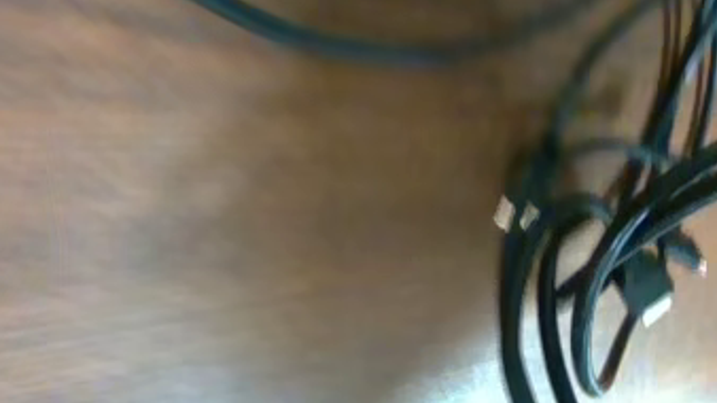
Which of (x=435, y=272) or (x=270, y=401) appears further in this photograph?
(x=435, y=272)

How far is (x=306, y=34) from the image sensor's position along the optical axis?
0.615 feet

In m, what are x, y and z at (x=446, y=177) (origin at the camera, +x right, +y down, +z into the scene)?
(0.030, -0.008, 0.230)

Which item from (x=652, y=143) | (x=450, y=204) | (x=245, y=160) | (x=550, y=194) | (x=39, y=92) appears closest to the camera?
(x=39, y=92)

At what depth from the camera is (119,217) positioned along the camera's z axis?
0.565 ft

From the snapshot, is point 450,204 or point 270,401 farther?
point 450,204

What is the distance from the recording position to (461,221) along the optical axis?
0.240 m

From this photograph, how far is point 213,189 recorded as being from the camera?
18.4cm

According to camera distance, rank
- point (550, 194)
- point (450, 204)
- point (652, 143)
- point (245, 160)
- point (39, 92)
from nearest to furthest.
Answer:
point (39, 92)
point (245, 160)
point (450, 204)
point (550, 194)
point (652, 143)

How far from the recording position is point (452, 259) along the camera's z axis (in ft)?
0.795

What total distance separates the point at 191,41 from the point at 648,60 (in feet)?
0.648

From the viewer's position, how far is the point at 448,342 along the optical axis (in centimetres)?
25.2

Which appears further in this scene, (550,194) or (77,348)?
(550,194)

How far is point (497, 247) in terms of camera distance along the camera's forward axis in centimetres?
25.5

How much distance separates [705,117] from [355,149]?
202mm

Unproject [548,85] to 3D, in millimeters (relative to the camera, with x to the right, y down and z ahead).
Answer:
(70, -43, 248)

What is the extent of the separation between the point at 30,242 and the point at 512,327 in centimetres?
17.4

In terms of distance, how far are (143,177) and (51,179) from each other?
0.064 feet

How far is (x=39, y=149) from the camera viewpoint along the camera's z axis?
0.159 meters

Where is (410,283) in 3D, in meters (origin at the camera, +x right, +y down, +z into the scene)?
(0.018, 0.028, 0.233)

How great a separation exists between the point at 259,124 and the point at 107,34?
0.042m

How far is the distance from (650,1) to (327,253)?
173 mm

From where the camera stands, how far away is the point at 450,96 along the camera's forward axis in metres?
0.222
